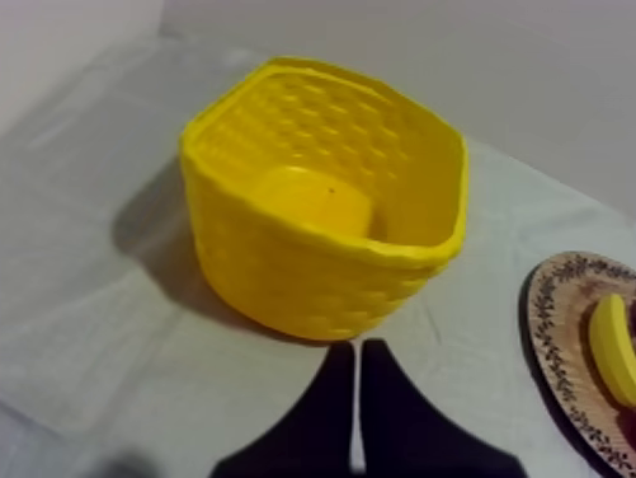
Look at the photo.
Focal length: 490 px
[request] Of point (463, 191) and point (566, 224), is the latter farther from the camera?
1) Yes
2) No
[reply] 1)
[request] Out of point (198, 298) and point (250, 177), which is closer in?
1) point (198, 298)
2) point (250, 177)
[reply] 1)
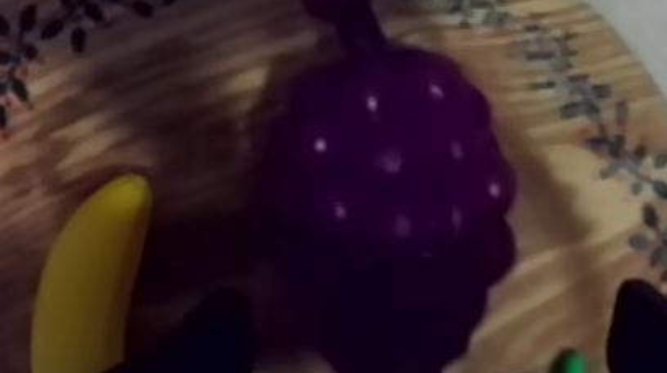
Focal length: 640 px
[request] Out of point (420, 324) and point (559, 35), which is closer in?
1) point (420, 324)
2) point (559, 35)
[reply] 1)
